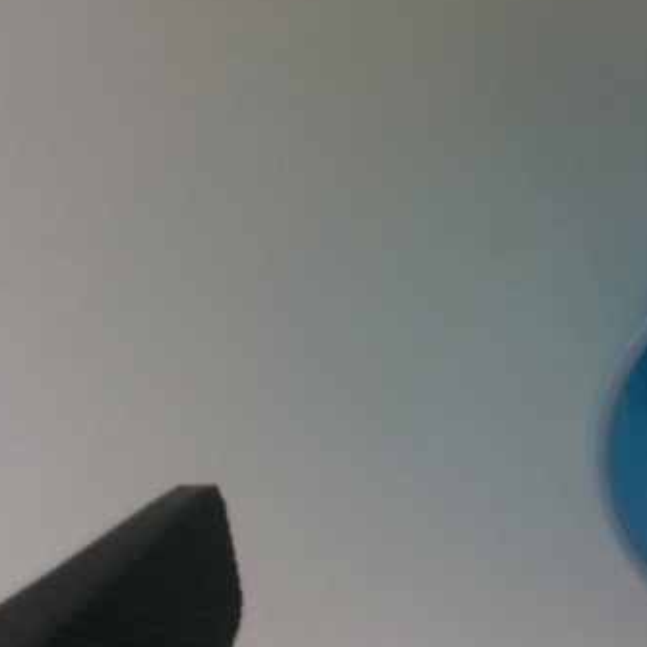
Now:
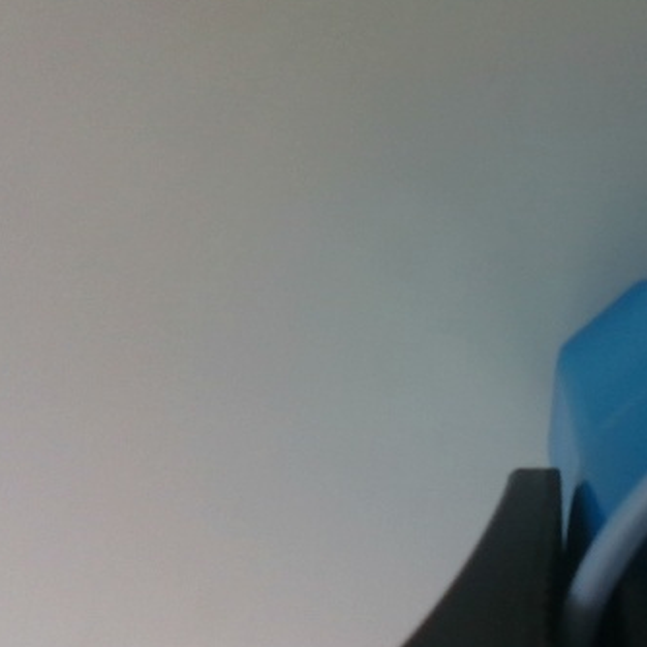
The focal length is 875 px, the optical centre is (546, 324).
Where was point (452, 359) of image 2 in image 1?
[539, 394]
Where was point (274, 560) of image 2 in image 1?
[392, 553]
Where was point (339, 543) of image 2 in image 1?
[445, 540]
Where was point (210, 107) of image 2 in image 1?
[373, 206]
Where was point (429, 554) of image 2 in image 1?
[514, 552]
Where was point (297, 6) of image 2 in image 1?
[440, 137]
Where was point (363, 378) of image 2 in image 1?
[470, 408]
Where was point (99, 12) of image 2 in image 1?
[301, 139]
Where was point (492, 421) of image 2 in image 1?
[568, 444]
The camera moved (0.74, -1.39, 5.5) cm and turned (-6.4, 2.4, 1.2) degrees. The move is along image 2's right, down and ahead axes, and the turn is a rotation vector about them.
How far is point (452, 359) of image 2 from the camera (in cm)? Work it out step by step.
In image 1: (539, 394)
Lens distortion: small
Without the rotation = (539, 394) rotated by (6.4, -2.4, -1.2) degrees = (503, 297)
Shift in y = 297 - 359 = -62 px
Pixels from centre = 297 - 324 = -27 px
Depth = (focal length × move down - pixels from centre × move ahead) / shift = (875 × (-1.39) - (-27) × 5.5) / (-62) = (-1216.25 - (-148.5)) / (-62) = -1067.75 / (-62) = 17.2 cm
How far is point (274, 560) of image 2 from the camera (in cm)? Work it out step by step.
In image 1: (392, 553)
Lens distortion: small
Without the rotation = (392, 553) rotated by (6.4, -2.4, -1.2) degrees = (362, 456)
Shift in y = 456 - 560 = -104 px
Pixels from centre = 456 - 324 = 132 px
Depth = (focal length × move down - pixels from centre × move ahead) / shift = (875 × (-1.39) - 132 × 5.5) / (-104) = (-1216.25 - 726) / (-104) = -1942.25 / (-104) = 18.7 cm
